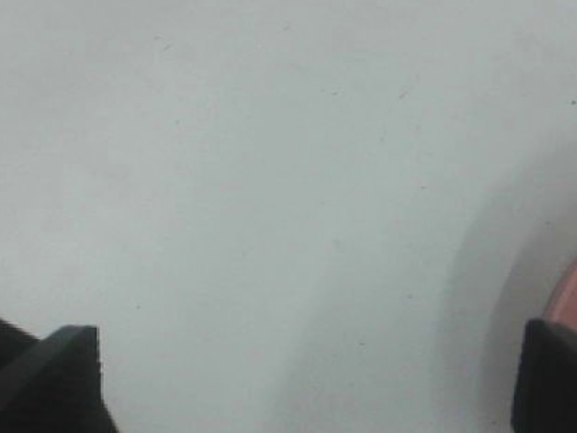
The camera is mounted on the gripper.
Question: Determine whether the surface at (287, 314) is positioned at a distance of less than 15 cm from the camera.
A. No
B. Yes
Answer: A

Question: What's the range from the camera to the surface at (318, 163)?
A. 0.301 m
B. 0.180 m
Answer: A

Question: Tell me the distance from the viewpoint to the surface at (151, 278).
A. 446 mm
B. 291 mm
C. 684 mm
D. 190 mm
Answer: B

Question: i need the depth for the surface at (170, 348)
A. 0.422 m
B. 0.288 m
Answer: B

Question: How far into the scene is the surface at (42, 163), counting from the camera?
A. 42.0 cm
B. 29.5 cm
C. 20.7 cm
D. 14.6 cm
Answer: B

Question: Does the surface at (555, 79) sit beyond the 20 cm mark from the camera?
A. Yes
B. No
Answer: A

